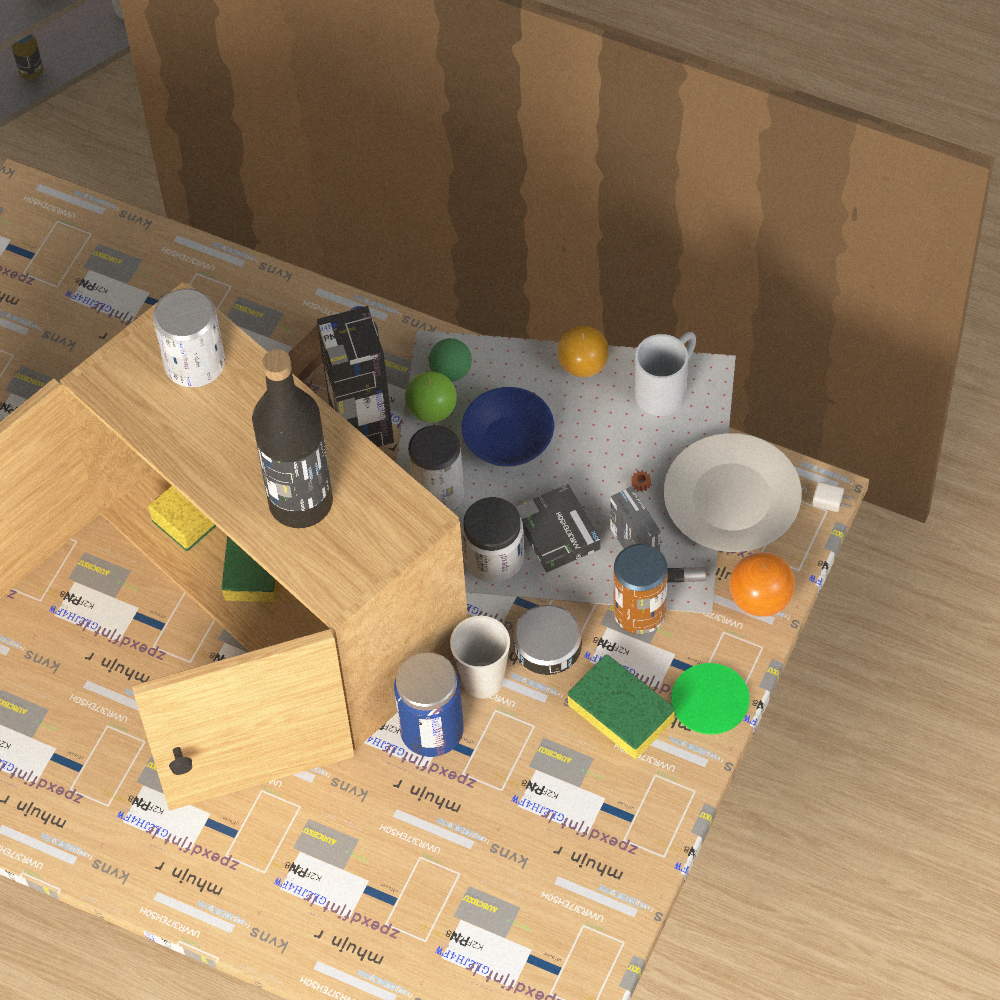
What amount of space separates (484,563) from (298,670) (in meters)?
0.39

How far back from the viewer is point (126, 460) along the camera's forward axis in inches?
152.36

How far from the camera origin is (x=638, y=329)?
452.2cm

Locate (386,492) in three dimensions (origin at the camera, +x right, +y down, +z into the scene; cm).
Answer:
(-13.3, -0.9, 355.6)

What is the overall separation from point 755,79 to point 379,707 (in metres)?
0.95

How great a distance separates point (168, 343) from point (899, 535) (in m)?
1.47

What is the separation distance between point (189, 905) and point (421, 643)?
1.377ft

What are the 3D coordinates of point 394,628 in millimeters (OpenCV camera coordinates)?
(-125, 152, 3590)

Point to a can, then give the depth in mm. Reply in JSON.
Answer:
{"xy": [640, 588], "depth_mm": 3704}

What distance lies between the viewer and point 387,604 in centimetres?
353.0

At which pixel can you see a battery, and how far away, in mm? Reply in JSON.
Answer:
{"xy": [686, 574], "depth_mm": 3829}

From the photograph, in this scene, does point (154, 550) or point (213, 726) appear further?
point (154, 550)

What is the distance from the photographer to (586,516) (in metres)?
3.86

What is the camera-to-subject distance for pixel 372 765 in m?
3.73

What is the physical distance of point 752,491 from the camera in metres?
3.90

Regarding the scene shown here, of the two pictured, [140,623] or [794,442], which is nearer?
[140,623]

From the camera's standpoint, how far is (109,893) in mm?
3655

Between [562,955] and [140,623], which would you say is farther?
[140,623]

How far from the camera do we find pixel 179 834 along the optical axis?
12.110 ft
